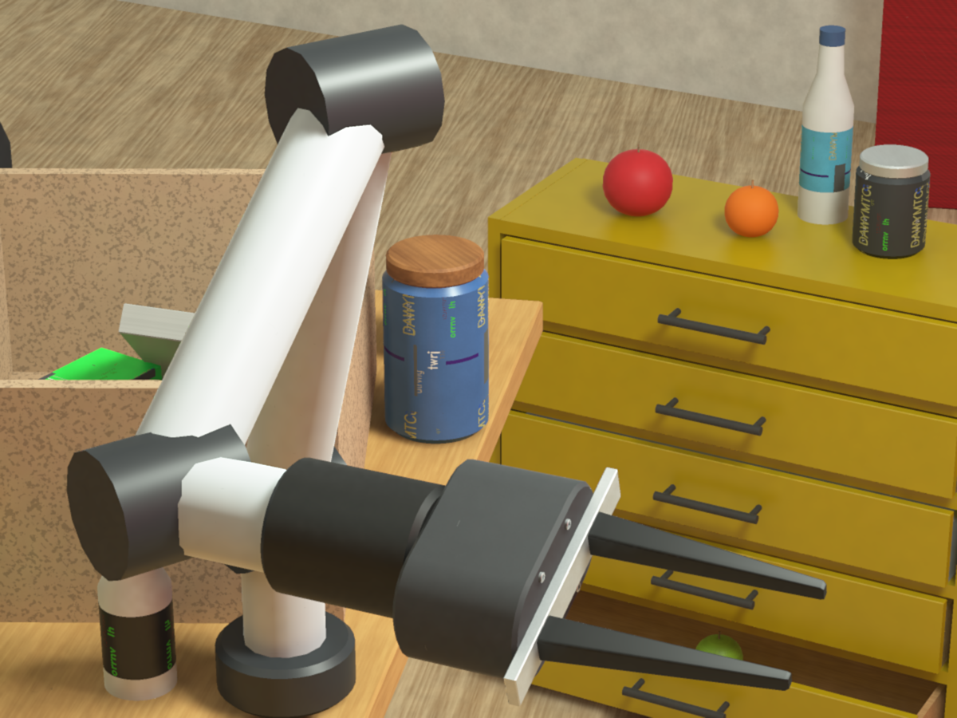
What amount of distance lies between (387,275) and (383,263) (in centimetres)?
261.6

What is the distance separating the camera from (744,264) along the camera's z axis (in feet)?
9.76

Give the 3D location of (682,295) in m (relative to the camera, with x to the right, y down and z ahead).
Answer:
(0.235, -0.073, 3.007)

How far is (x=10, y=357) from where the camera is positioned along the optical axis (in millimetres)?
2057

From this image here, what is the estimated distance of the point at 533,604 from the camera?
1184mm

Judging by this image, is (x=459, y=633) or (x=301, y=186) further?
(x=301, y=186)

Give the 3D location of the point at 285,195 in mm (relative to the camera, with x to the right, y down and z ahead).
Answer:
(-99, -84, 1336)

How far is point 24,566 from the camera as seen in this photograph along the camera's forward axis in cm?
169.4

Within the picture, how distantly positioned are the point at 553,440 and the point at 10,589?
1523 mm

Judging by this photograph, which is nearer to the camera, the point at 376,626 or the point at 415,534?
the point at 415,534

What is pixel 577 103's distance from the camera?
532.2 centimetres

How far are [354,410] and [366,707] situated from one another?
263 millimetres

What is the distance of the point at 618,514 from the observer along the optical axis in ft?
10.43

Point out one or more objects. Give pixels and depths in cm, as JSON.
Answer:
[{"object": "jar", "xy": [435, 338], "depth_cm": 190.9}]

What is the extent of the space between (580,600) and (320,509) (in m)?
2.22

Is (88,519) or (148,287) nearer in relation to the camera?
(88,519)

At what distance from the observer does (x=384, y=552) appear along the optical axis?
1207mm

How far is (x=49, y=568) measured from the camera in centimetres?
169.5
